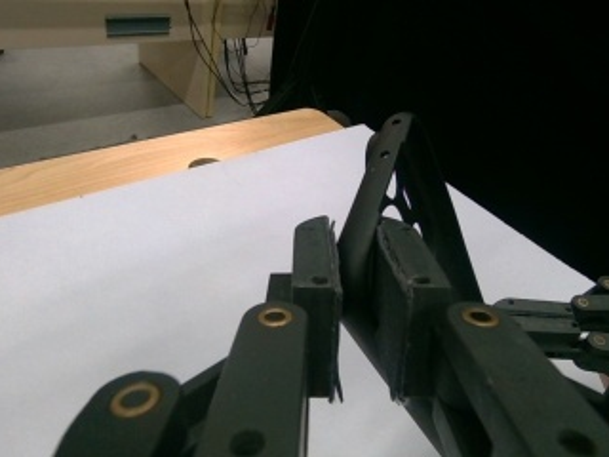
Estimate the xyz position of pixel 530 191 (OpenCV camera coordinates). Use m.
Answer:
(0.577, -0.095, 1.045)

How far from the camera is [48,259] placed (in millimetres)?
323

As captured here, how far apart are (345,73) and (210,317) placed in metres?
1.33

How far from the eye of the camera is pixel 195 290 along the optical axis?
13.11 inches

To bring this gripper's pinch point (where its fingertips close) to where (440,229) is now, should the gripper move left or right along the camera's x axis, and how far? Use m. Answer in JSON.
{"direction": "right", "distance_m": 0.046}

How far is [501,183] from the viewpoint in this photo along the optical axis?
1.10 m

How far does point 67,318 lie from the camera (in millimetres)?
291

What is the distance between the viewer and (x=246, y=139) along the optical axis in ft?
1.81

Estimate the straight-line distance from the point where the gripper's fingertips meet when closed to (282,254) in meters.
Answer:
0.27

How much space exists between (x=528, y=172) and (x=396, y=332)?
1114mm

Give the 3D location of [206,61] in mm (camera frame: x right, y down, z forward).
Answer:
(-374, -636, 1577)

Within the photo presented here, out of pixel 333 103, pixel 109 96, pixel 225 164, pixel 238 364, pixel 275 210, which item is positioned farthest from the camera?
pixel 109 96

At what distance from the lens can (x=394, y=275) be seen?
82 mm

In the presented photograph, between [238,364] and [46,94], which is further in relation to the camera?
[46,94]

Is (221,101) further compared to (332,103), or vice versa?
(221,101)

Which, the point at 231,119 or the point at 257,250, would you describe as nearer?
the point at 257,250

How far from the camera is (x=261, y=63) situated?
1947mm

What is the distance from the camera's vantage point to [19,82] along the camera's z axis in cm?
163.5

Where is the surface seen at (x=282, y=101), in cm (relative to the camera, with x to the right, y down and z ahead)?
(-8.0, -46.4, 151.3)

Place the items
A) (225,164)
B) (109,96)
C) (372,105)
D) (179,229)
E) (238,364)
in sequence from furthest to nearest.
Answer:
(109,96)
(372,105)
(225,164)
(179,229)
(238,364)

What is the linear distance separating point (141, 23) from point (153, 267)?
4.203 feet

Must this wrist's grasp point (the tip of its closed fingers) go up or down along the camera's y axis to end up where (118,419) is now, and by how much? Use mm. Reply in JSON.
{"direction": "down", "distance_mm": 17}

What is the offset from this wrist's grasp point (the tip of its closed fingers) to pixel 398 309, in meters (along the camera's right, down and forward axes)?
(0.007, 0.008, -0.034)

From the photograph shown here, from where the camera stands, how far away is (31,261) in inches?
12.54

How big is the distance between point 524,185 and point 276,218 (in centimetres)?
87.3

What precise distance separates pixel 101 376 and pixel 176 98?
1.75 metres

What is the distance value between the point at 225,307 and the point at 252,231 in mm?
93
